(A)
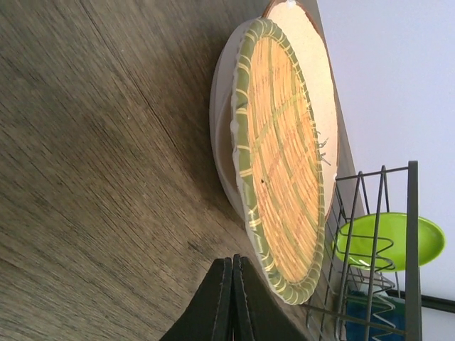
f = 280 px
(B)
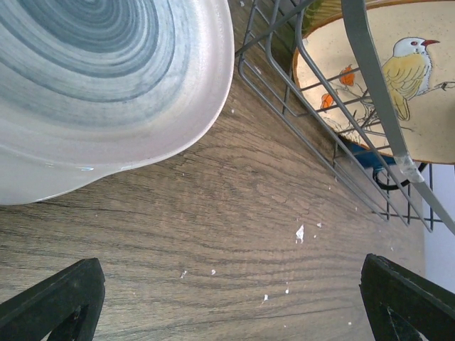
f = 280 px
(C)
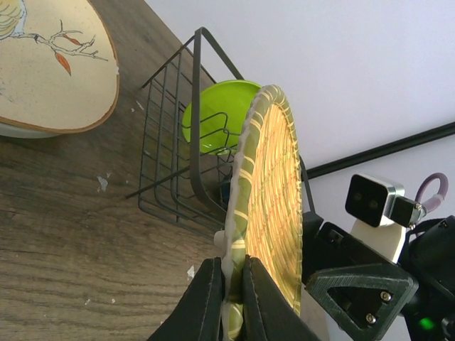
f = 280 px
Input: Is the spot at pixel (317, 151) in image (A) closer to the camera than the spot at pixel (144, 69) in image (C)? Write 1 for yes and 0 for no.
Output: 1
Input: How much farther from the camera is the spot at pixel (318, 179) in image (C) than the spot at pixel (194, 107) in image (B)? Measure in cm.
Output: 86.7
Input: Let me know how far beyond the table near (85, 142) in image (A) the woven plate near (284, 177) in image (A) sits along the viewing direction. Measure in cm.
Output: 8.8
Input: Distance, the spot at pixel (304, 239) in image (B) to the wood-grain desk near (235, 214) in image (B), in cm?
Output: 11.0
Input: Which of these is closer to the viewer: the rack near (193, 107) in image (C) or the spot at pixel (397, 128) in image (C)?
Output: rack near (193, 107) in image (C)
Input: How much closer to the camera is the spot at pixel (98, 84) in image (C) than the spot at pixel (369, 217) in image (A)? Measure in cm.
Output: 9.8
